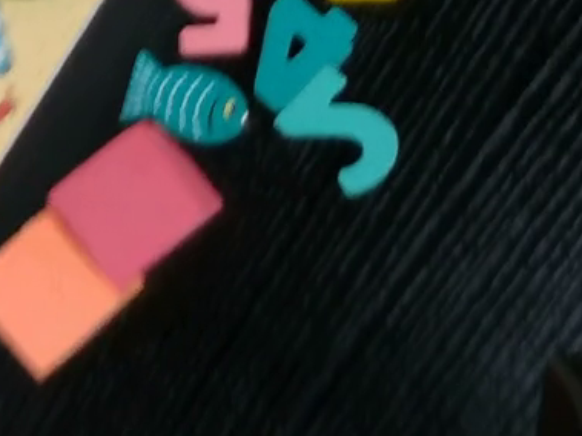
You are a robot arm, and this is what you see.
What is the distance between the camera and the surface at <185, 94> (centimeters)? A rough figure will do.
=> About 31 cm.
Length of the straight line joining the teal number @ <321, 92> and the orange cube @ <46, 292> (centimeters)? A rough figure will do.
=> About 11 cm.
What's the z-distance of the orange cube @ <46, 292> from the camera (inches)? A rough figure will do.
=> About 12 in.
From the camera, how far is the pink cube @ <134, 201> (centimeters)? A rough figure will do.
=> About 29 cm.
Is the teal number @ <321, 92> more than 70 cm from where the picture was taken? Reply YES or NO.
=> NO.
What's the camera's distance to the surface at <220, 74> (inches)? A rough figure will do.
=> About 12 in.
